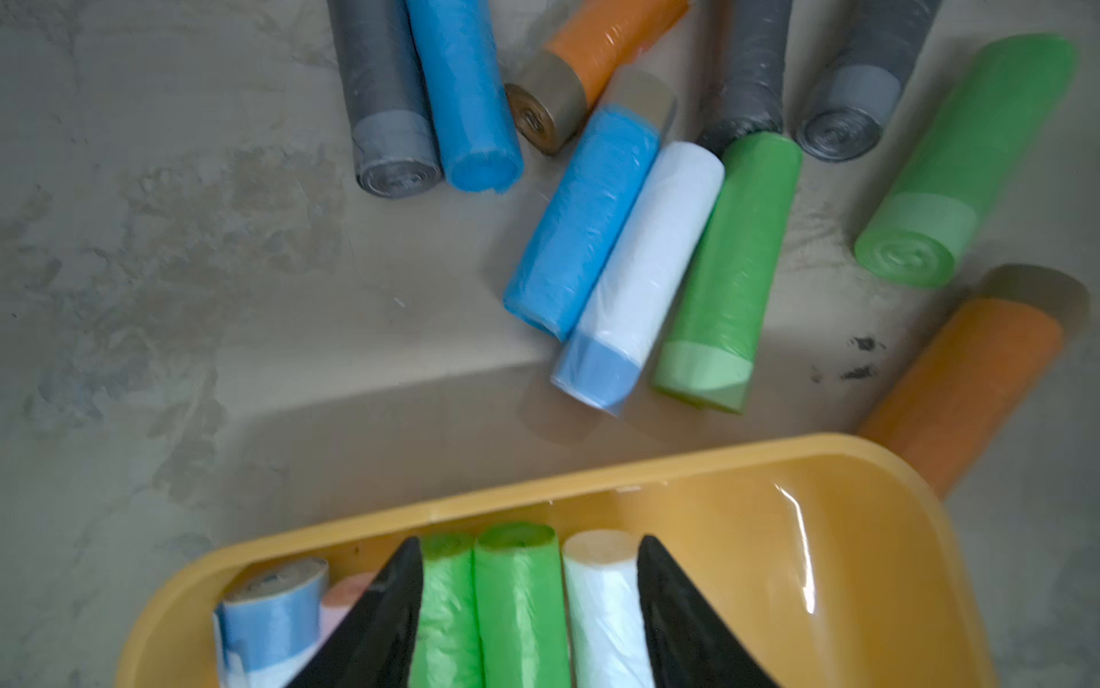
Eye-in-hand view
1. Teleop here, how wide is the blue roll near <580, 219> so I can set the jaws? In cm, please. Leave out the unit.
4.2
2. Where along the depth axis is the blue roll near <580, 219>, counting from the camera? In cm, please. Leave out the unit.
21.0
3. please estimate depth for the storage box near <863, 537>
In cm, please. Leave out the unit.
20.2
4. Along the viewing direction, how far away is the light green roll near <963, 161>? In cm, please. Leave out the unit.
21.6
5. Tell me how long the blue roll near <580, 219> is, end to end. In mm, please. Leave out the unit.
149
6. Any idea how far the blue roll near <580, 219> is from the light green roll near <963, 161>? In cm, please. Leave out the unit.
22.1
